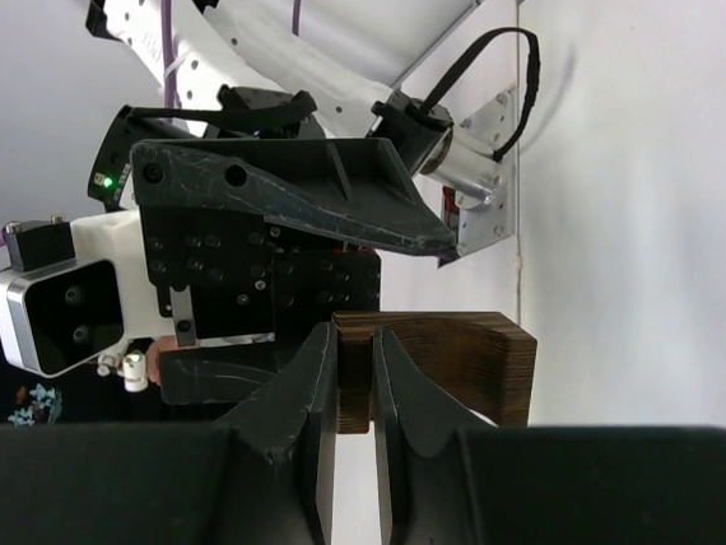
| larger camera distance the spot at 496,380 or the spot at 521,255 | The spot at 521,255. |
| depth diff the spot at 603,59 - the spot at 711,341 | 0.156 m. |
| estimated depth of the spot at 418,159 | 0.524 m. |
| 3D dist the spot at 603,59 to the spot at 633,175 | 0.144 m. |
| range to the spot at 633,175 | 0.416 m. |
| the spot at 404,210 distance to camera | 0.168 m. |
